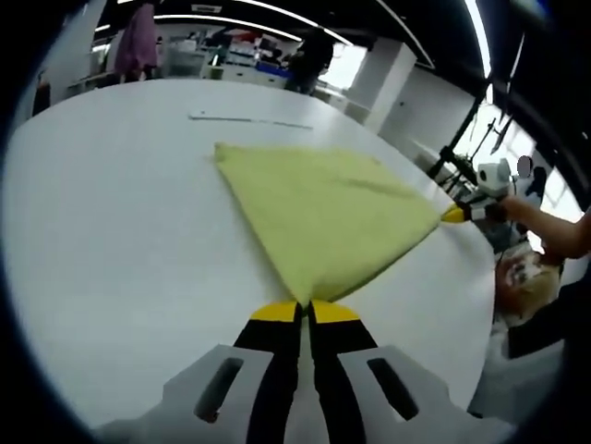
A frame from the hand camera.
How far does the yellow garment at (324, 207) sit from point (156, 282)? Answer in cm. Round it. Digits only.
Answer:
17
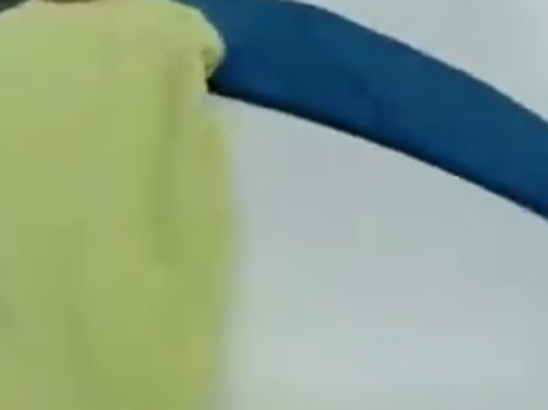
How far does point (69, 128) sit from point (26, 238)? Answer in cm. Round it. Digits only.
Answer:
8
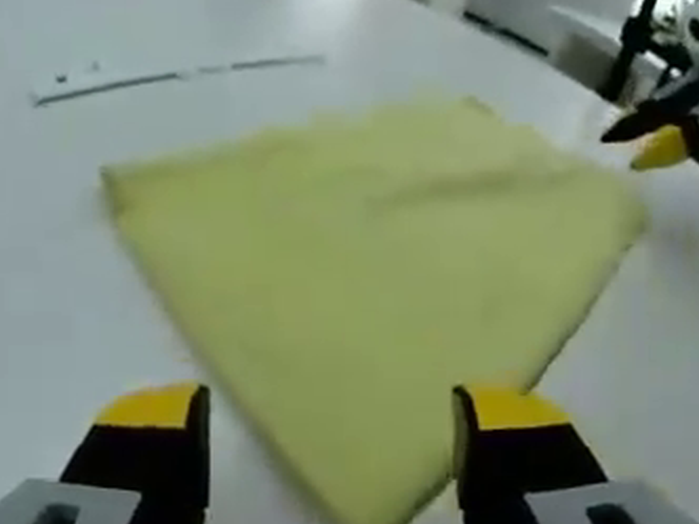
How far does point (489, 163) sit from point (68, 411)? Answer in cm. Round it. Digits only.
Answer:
31
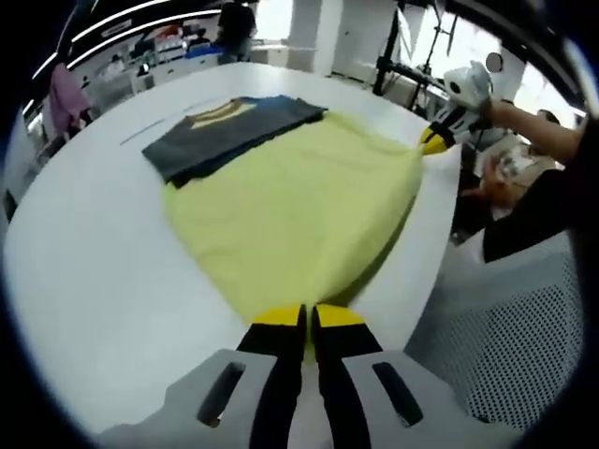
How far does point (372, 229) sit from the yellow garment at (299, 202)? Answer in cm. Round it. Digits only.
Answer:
8
